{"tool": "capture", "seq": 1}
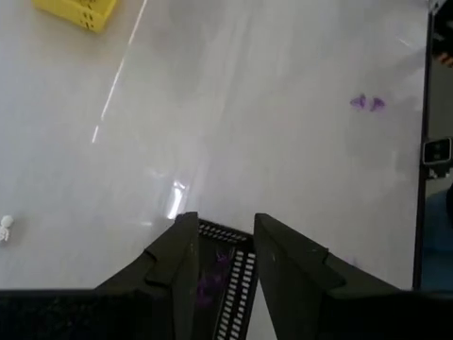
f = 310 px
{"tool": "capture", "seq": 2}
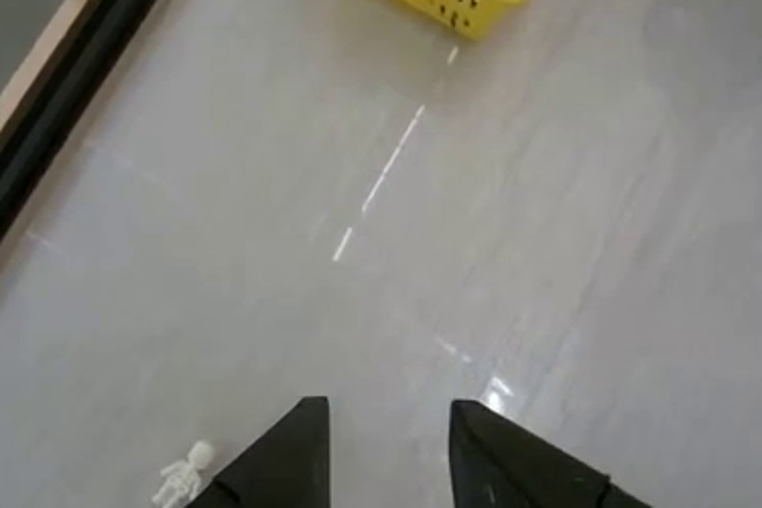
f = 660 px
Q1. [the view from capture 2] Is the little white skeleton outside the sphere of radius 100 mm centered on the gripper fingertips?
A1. Yes

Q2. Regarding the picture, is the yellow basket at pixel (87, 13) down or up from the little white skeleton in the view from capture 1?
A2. Up

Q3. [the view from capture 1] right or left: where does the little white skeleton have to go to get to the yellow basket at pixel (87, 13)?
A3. Right

